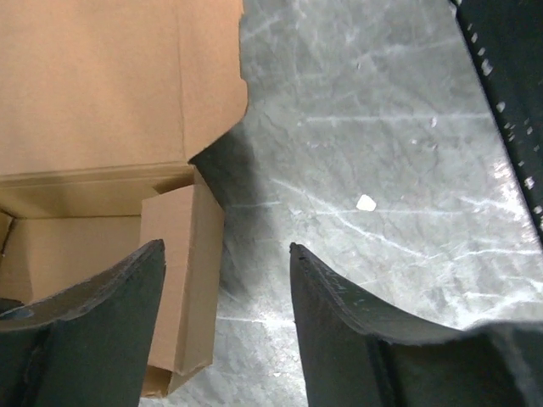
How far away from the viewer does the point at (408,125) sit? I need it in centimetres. Approximately 20 cm.
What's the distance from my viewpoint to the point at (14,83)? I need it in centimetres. Approximately 21 cm.
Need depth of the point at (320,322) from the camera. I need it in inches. Approximately 3 in.
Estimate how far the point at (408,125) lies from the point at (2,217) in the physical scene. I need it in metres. Approximately 0.29 m.
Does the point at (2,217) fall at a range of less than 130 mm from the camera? Nope.
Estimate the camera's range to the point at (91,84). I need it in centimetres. Approximately 20 cm.
